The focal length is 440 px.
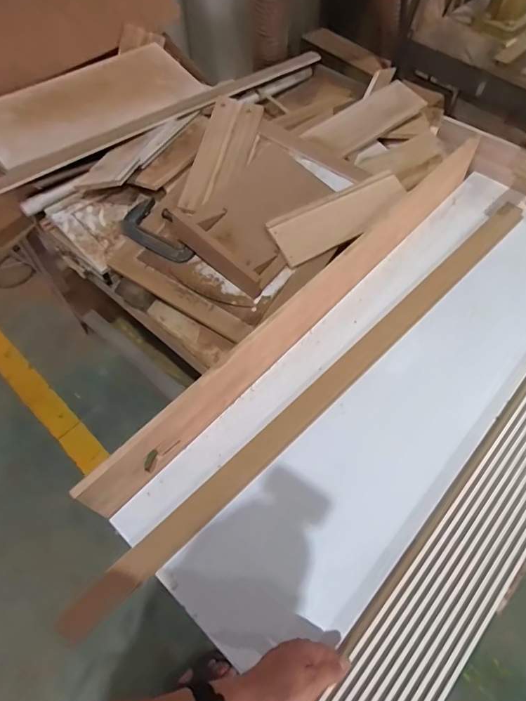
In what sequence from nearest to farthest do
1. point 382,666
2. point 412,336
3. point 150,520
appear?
point 382,666, point 150,520, point 412,336

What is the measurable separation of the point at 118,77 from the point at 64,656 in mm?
1745

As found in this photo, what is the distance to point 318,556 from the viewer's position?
703mm

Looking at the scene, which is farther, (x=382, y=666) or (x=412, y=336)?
(x=412, y=336)

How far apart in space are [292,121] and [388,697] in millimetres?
1272

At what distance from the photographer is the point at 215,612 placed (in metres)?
0.658

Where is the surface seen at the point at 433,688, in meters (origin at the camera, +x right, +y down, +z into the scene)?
(0.232, 0.459, 0.576)

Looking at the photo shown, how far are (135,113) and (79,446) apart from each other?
1263 mm

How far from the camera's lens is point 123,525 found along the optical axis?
0.729 m

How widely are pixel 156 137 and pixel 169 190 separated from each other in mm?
200

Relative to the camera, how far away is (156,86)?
1361mm

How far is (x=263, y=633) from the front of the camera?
646 mm

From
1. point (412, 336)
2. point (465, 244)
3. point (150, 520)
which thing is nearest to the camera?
point (150, 520)

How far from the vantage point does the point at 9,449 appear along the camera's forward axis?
2011 mm

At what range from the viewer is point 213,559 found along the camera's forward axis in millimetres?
696

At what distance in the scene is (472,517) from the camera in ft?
2.264

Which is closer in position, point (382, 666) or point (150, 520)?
point (382, 666)

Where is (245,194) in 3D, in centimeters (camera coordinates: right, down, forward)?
(-4.0, -36.3, 102.8)

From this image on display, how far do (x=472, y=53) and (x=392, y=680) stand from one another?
1562 millimetres

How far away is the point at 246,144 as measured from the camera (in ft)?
3.606

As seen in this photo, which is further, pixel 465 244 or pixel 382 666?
pixel 465 244

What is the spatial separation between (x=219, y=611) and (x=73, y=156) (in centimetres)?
109.9

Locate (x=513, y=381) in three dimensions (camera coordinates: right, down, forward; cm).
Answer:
(50.0, 6.3, 86.0)
